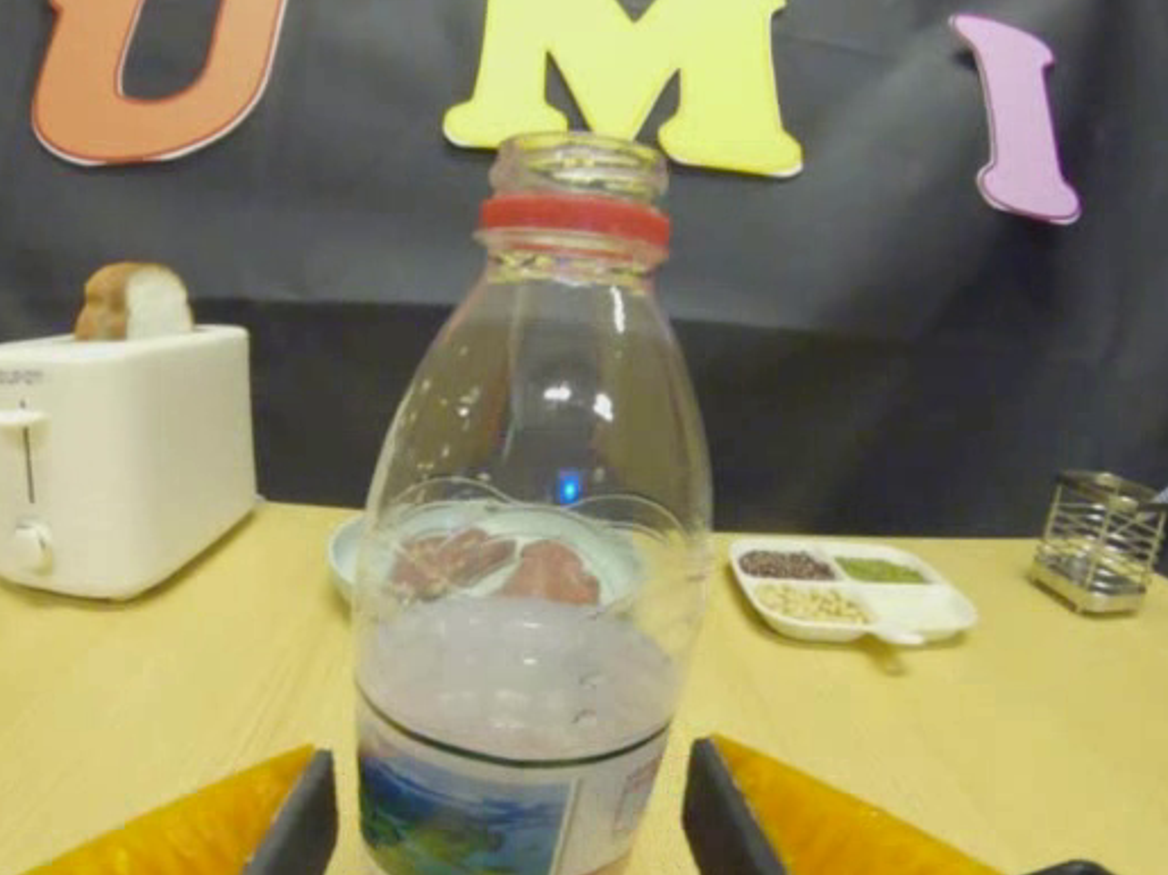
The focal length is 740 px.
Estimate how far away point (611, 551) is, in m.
0.109
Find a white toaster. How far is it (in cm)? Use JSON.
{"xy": [109, 418], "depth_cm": 36.1}
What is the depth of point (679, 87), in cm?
62.5
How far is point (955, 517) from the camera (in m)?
0.725
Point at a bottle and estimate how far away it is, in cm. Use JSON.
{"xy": [534, 554], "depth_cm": 10.8}
